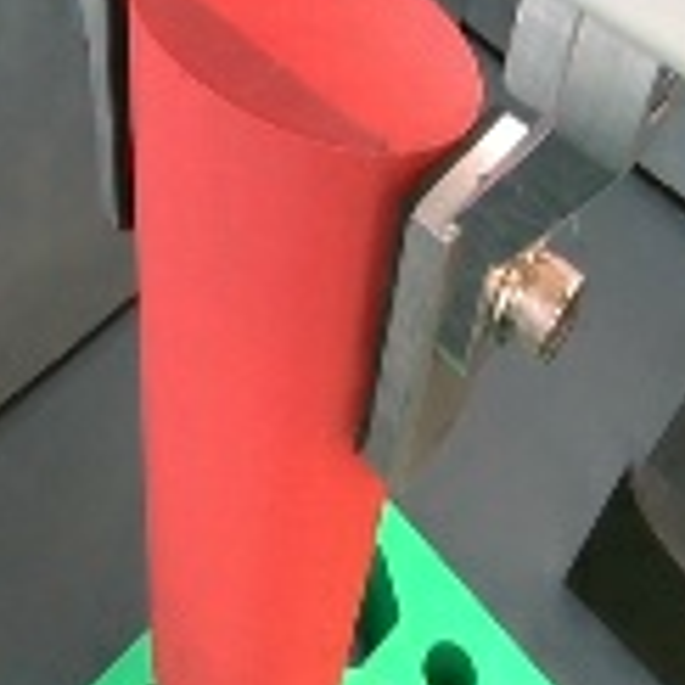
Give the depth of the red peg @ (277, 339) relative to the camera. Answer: Maybe 5 in.
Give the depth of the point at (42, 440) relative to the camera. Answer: Maybe 17 in.
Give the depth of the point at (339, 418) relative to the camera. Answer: Maybe 6 in.
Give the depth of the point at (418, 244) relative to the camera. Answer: Maybe 5 in.
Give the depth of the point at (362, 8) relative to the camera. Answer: Maybe 6 in.
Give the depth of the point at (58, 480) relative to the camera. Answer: Maybe 17 in.
